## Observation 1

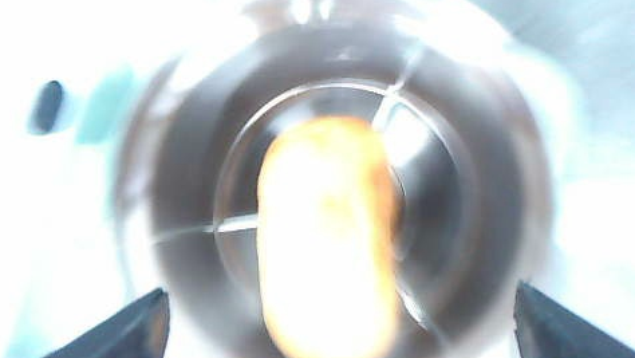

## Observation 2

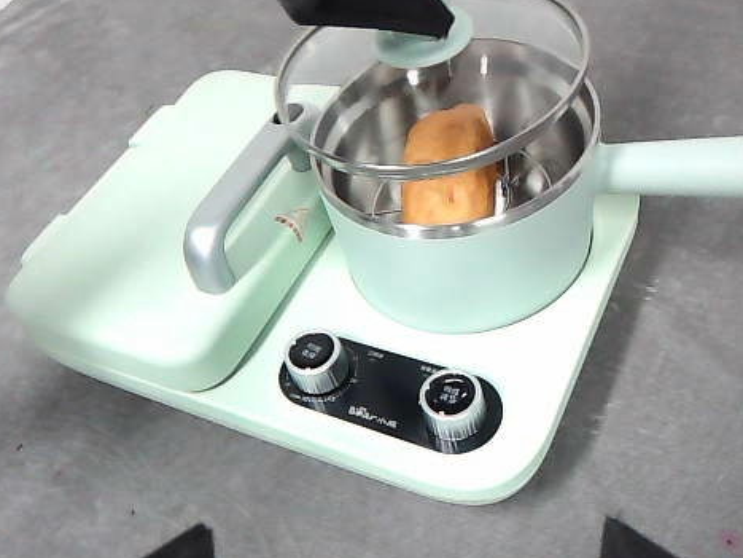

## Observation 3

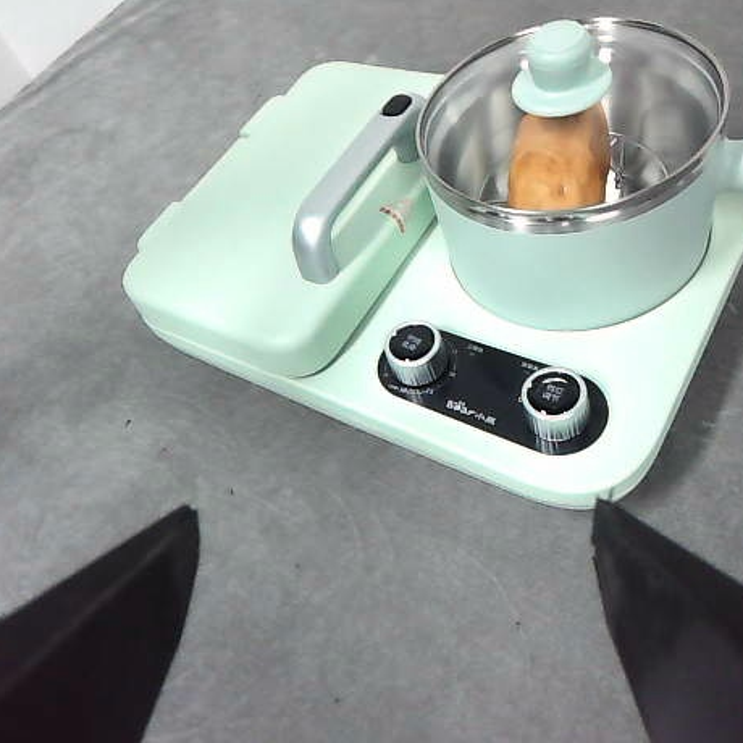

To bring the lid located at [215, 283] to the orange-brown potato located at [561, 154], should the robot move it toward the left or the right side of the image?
Right.

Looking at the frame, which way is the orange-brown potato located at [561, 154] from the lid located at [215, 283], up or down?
Up.

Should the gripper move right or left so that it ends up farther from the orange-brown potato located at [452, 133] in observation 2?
Left.

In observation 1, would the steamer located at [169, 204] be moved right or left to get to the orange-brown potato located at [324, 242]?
Right.

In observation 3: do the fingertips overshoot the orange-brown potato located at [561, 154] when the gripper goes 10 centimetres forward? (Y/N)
N.

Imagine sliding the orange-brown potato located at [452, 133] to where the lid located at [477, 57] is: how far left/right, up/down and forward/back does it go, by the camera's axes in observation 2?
Right by 1.4 centimetres / up by 4.1 centimetres / forward by 0.5 centimetres.

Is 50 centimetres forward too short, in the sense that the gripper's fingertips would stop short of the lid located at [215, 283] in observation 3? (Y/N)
N.

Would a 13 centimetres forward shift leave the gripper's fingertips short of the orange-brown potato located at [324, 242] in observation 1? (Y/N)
N.

